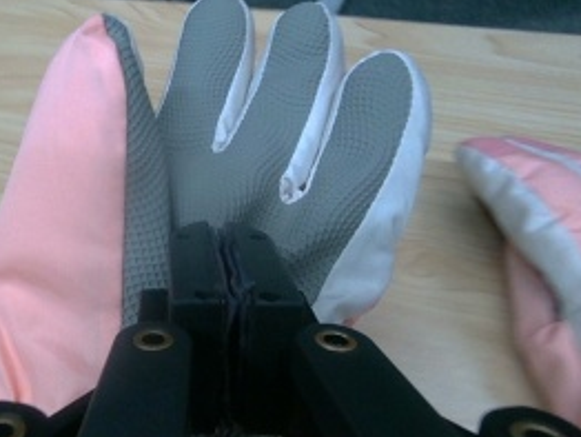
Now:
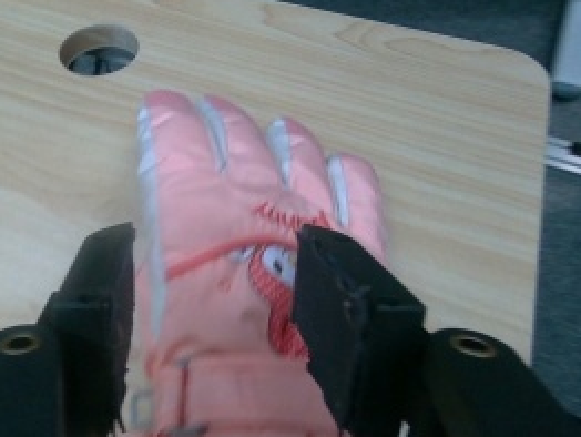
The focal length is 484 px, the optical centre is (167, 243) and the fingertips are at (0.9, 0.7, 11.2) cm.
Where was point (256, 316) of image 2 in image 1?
out of view
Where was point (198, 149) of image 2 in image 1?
out of view
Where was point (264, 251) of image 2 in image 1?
out of view
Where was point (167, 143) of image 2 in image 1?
[558, 195]
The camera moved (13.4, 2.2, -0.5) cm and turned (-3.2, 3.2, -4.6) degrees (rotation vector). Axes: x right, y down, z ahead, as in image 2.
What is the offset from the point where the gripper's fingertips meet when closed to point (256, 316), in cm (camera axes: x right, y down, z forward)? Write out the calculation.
In image 1: out of view, so can't triangulate
Estimated depth ≈ 13.4 cm
Right of the camera = (x - centre x) * depth / focal length = (256 - 167) * 13.4 / 484 = 2.5 cm
Down from the camera = (y - centre y) * depth / focal length = (316 - 243) * 13.4 / 484 = 2.0 cm
Offset = (right, down, depth) - fingertips = (2.5, 2.0, 13.4) - (0.9, 0.7, 11.2) = (1.6, 1.3, 2.2) cm
Between the fingers? no
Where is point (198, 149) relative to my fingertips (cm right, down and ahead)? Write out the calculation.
In image 1: out of view, so can't triangulate
Estimated depth ≈ 18.5 cm
Right of the camera = (x - centre x) * depth / focal length = (198 - 167) * 18.5 / 484 = 1.2 cm
Down from the camera = (y - centre y) * depth / focal length = (149 - 243) * 18.5 / 484 = -3.6 cm
Offset = (right, down, depth) - fingertips = (1.2, -3.6, 18.5) - (0.9, 0.7, 11.2) = (0.3, -4.3, 7.3) cm
Between the fingers? no
